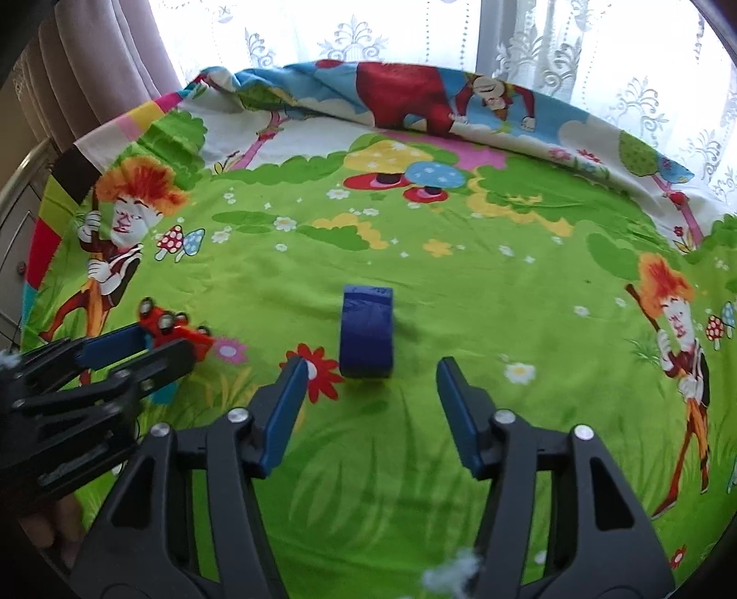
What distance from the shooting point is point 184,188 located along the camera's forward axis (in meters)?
0.27

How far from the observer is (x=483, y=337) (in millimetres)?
164

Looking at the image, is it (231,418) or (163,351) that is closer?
(231,418)

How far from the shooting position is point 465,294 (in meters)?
0.18

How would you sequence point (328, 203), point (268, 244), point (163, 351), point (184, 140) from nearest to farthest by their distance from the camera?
point (163, 351)
point (268, 244)
point (328, 203)
point (184, 140)

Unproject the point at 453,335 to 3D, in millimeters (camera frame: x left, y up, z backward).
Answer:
(-49, -29, -166)

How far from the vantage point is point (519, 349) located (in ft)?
0.52

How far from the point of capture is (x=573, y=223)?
214mm

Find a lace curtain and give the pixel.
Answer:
(576, 55)

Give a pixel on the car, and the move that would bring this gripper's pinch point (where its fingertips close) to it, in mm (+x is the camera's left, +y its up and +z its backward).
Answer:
(161,322), offset (115, 17, 7)

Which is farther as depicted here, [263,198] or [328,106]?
[328,106]

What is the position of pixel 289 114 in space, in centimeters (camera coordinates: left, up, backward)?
(11.9, 24.7, -33.8)

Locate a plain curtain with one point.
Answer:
[106, 69]

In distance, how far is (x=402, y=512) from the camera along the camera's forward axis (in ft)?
0.37

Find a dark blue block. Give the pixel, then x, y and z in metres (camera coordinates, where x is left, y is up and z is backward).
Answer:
[366,331], at (0.003, -0.023, -0.145)

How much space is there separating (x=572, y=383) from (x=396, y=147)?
0.874 feet

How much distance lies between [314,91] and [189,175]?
0.636 ft

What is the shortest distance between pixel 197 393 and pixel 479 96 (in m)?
0.41

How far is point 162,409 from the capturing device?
144mm

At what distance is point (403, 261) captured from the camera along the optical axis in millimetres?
198

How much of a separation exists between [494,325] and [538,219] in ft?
0.39
